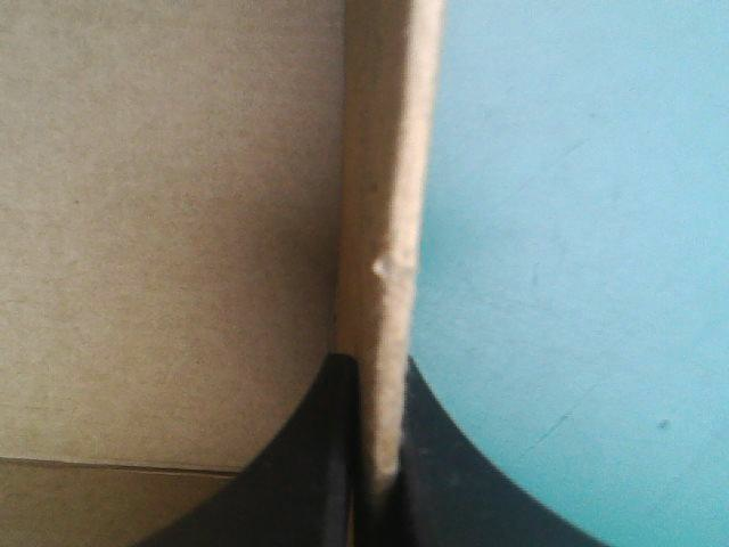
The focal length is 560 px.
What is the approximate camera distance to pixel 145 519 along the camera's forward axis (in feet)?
0.556

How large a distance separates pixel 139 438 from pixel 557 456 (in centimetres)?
14.7

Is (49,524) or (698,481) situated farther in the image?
(698,481)

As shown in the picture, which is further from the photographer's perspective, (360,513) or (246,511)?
(360,513)

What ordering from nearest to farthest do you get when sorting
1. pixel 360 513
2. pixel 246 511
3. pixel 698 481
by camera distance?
pixel 246 511, pixel 360 513, pixel 698 481

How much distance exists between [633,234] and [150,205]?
6.21 inches

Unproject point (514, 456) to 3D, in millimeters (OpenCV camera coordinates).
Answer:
(55, 76, 206)

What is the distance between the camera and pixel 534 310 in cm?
19.7

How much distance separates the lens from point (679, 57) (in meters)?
0.179

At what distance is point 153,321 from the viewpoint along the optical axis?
181 millimetres

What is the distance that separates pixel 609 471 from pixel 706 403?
0.042 meters

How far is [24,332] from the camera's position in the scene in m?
0.182

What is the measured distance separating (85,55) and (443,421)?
14.3 centimetres

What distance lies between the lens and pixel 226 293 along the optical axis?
0.180m

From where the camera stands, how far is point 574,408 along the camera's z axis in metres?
0.204

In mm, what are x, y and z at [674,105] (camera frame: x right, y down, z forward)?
(100, -46, 183)

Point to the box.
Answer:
(171, 229)

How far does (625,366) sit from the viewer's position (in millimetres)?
202
